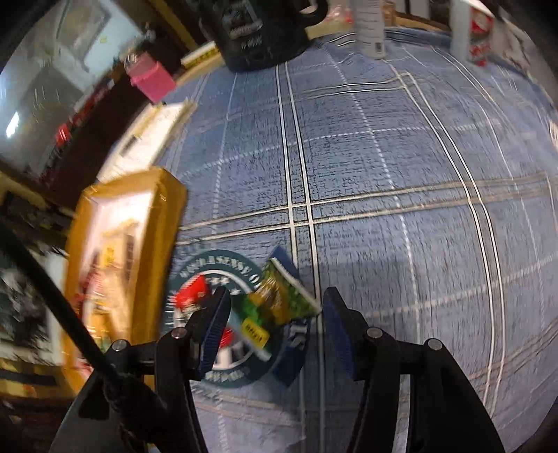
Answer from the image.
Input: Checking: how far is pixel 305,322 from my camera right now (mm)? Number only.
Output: 140
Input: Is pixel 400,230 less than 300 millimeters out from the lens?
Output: yes
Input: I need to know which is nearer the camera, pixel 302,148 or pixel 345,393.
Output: pixel 345,393
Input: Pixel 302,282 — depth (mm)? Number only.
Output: 150
